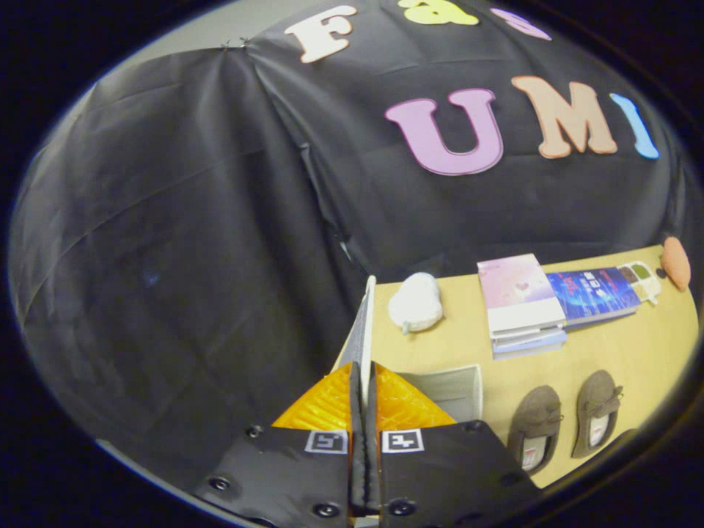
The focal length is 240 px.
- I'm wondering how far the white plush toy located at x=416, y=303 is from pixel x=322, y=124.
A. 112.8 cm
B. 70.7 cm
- B
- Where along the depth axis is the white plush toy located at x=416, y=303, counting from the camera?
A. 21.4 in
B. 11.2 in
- A
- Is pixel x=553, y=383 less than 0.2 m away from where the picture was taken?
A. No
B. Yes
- A
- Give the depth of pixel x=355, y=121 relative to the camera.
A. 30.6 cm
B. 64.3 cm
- B
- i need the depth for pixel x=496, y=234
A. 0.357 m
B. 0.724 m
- B
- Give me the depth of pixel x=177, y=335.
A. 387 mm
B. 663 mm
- A
